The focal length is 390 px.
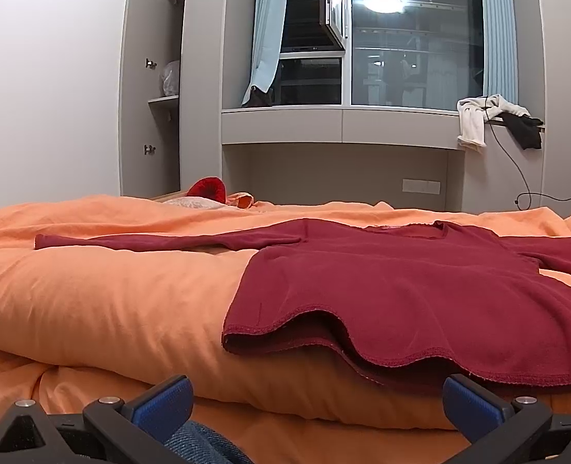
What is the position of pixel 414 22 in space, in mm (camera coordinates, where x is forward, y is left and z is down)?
(2568, -944, -1665)

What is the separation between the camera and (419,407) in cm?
27.0

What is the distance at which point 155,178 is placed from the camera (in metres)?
2.460

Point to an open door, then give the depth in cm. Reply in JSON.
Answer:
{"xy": [153, 83], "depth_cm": 232.7}

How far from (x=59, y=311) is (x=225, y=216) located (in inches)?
20.09

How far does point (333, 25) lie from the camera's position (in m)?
2.205

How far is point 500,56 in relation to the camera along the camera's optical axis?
2.106 metres

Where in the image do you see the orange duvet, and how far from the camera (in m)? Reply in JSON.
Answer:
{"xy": [81, 290], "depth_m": 0.346}

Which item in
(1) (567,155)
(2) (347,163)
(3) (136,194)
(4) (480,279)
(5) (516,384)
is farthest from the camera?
(2) (347,163)

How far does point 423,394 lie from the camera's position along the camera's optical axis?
0.878ft

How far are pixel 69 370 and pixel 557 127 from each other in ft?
7.685

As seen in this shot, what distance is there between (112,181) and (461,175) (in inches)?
77.63

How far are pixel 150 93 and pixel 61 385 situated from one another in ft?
7.689

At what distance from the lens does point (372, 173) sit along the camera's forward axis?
8.436 feet

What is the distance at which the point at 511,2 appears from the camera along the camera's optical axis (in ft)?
6.543

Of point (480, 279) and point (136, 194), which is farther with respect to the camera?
point (136, 194)

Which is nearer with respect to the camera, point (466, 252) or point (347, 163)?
point (466, 252)

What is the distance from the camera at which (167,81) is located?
7.778 ft

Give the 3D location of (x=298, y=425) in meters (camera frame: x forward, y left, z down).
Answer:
(0.296, -0.009, 0.162)
